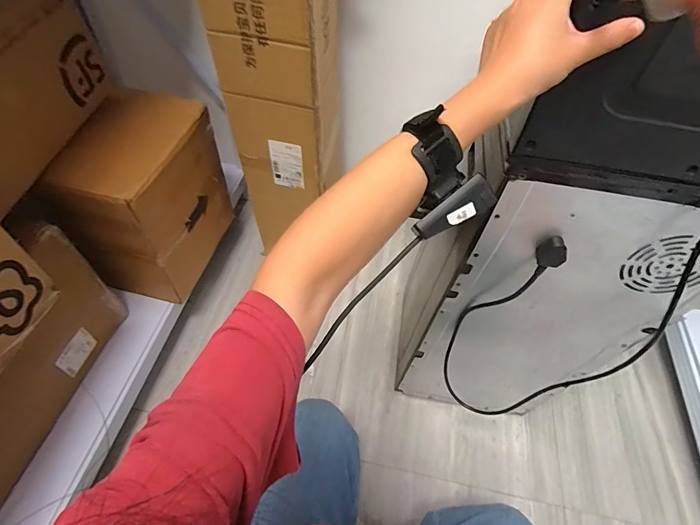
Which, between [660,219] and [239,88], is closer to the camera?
[660,219]

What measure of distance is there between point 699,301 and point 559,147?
31.3 cm

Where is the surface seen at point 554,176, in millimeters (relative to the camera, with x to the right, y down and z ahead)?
(211, -89, 402)

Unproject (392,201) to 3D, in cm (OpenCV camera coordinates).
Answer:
(3.1, -4.5, 28.5)

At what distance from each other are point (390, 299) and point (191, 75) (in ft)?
2.785

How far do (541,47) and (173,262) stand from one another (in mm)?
790

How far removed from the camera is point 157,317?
3.147 feet

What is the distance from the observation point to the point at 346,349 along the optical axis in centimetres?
103.8

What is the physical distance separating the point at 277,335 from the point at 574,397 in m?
1.035

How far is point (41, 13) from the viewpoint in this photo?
1.974ft

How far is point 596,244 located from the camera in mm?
461

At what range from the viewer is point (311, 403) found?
0.729 metres

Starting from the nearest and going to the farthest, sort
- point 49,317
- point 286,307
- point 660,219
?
1. point 286,307
2. point 660,219
3. point 49,317

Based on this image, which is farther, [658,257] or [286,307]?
[658,257]

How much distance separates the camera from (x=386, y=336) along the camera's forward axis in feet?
3.552

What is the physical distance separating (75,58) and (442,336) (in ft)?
2.706

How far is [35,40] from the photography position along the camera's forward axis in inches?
23.74

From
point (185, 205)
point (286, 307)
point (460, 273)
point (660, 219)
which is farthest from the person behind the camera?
point (185, 205)

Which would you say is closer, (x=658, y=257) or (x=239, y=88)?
(x=658, y=257)

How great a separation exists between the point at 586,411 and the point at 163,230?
110.4 centimetres

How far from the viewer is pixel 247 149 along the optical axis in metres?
0.874

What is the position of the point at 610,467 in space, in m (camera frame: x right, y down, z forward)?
(0.624, 0.492, 0.931)

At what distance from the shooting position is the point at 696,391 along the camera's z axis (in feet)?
3.060
